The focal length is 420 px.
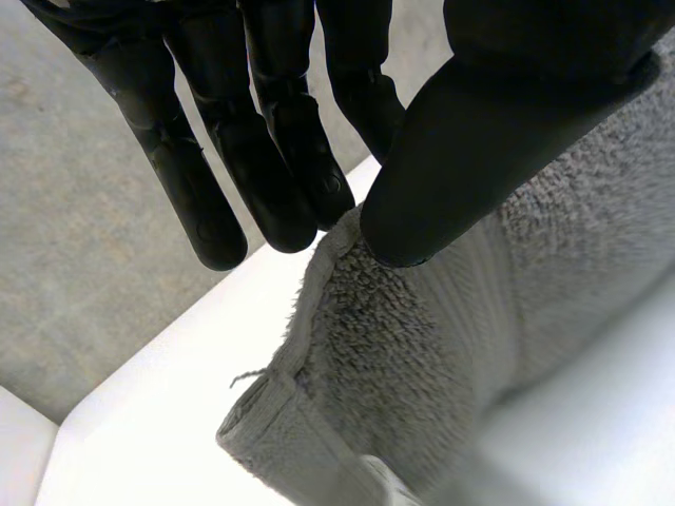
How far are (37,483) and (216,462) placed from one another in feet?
1.099

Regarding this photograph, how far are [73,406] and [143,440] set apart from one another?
0.279 m

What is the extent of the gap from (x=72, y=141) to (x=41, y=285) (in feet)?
0.742

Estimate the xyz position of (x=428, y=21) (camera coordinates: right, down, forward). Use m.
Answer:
(0.189, -0.494, 0.863)

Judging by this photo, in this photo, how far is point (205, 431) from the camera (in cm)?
44.6

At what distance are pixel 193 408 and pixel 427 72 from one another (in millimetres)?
789

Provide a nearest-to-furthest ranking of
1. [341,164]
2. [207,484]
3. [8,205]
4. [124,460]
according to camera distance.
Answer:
[207,484] → [124,460] → [8,205] → [341,164]

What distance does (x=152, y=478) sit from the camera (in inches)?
17.01

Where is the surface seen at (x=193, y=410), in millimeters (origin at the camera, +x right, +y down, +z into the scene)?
(-170, 181, 484)

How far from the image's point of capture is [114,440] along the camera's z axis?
0.528m

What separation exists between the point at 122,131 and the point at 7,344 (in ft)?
1.222

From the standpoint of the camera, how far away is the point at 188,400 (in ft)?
1.661

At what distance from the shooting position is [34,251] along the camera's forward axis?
624 millimetres

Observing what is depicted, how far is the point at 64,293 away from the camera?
0.651 m

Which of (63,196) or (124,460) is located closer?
(124,460)

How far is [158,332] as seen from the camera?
0.720 m

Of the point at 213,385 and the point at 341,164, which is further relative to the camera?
the point at 341,164

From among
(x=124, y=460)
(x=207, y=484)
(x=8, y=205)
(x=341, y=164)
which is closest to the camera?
(x=207, y=484)

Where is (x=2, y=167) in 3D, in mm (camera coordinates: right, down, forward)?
(-484, -129, 591)

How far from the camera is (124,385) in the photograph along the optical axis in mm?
634

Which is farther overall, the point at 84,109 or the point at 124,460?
the point at 84,109

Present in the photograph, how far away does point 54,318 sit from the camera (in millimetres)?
650

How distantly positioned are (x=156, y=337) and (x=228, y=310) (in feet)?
0.557
